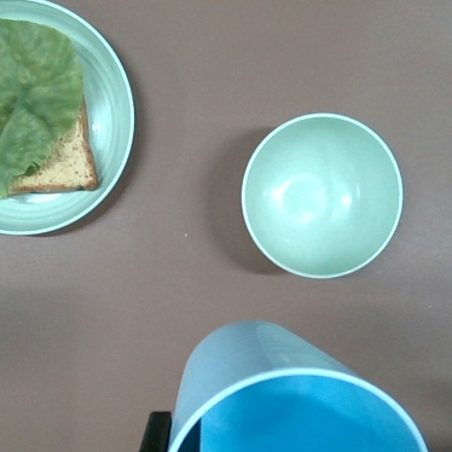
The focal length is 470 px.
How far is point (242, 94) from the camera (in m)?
0.427
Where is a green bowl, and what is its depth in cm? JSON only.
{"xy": [322, 197], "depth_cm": 42.9}
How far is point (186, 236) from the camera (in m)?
0.436
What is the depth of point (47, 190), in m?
0.410
